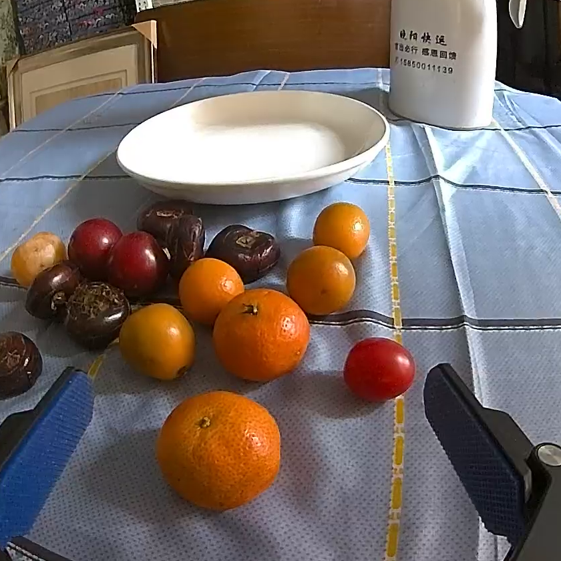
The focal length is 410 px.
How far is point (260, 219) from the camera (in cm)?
31.0
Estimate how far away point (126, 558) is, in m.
0.12
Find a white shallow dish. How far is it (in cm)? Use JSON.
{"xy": [256, 146], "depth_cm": 41.2}
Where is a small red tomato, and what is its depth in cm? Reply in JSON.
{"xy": [378, 369], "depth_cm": 16.8}
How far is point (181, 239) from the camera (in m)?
0.24
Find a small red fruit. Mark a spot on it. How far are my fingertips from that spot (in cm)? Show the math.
Where the fingertips would meet: at (264, 367), depth ≈ 12.9 cm
Small red fruit: at (137, 270), depth ≈ 23.5 cm
Forward = object depth - fingertip depth = 23.5 - 12.9 = 10.6 cm
Right of the fingertips ≈ -7.4 cm
Down from the fingertips ≈ -2.7 cm
Straight-line distance = √(forward² + right² + down²) = √(10.6² + (-7.4)² + (-2.7)²) = 13.2 cm
